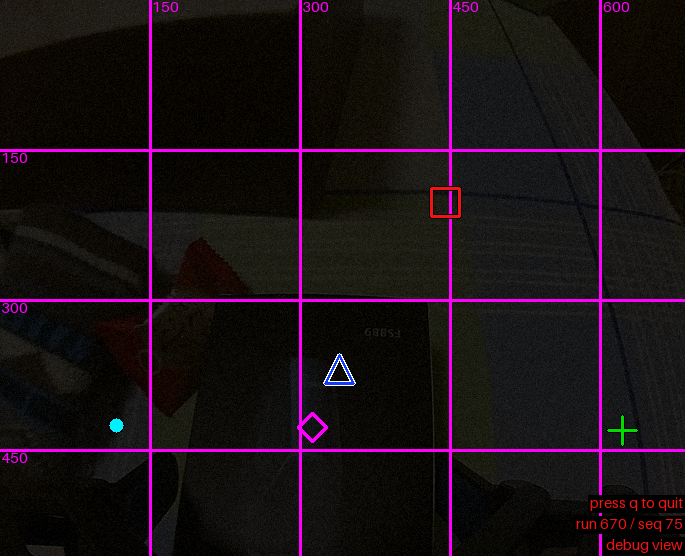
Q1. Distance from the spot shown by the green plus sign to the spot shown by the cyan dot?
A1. ~0.233 meters

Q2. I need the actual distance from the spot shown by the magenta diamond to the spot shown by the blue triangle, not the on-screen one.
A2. ~0.019 meters

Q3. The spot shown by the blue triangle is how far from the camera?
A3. ~0.134 meters

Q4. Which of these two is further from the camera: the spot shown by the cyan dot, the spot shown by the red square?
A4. the spot shown by the red square

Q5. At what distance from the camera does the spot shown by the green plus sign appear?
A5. ~0.177 meters

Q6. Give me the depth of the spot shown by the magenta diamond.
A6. ~0.123 meters

